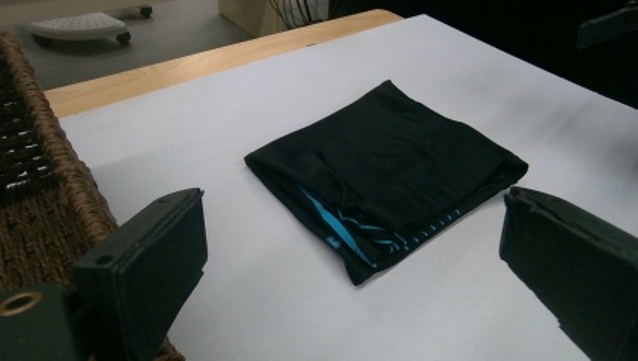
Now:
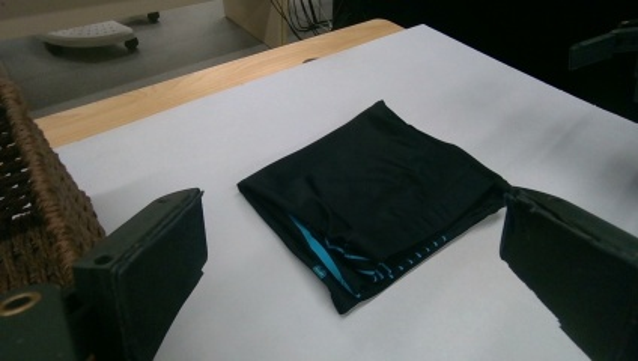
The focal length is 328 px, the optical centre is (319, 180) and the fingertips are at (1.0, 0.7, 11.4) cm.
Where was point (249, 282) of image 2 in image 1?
[259, 253]
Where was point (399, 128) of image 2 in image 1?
[408, 106]
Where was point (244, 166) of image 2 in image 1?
[251, 140]
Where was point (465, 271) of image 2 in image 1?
[480, 245]
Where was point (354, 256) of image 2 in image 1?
[369, 226]
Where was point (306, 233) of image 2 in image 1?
[318, 205]
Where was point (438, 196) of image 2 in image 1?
[451, 170]
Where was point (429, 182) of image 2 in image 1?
[441, 157]
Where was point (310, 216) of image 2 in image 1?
[322, 188]
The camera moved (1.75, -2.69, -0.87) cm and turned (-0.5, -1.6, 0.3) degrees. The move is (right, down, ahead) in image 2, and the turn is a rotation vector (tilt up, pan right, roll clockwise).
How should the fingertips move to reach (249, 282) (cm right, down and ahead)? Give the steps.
Same point in image 1: (259, 253)
Lens distortion: small
With the camera's turn undone = (259, 253) rotated by (0.5, 1.6, -0.3) degrees = (269, 250)
Shift in y = 250 - 282 = -32 px
Pixels from centre = 250 - 180 = 70 px
Depth = (focal length · move down - pixels from centre · move ahead) / shift = (328 · (-2.69) - 70 · (-0.87)) / (-32) = (-882.32 - (-60.9)) / (-32) = -821.42 / (-32) = 25.7 cm
Right of the camera = (x - centre x) · depth / focal length = (249 - 319) · 25.7 / 328 = -5.5 cm
Down from the camera = (y - centre y) · depth / focal length = (282 - 180) · 25.7 / 328 = 8.0 cm
Offset = (right, down, depth) - fingertips = (-5.5, 8.0, 25.7) - (1.0, 0.7, 11.4) = (-6.5, 7.3, 14.3) cm
Is that point where the fingertips would close? no
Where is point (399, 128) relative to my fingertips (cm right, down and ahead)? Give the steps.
Same point in image 1: (408, 106)
Lens distortion: small
With the camera's turn undone = (408, 106) rotated by (0.5, 1.6, -0.3) degrees = (418, 102)
Shift in y = 102 - 128 = -26 px
Pixels from centre = 102 - 180 = -78 px
Depth = (focal length · move down - pixels from centre · move ahead) / shift = (328 · (-2.69) - (-78) · (-0.87)) / (-26) = (-882.32 - 67.86) / (-26) = -950.18 / (-26) = 36.5 cm
Right of the camera = (x - centre x) · depth / focal length = (399 - 319) · 36.5 / 328 = 8.9 cm
Down from the camera = (y - centre y) · depth / focal length = (128 - 180) · 36.5 / 328 = -5.8 cm
Offset = (right, down, depth) - fingertips = (8.9, -5.8, 36.5) - (1.0, 0.7, 11.4) = (7.9, -6.5, 25.1) cm
Is that point where the fingertips would close? no
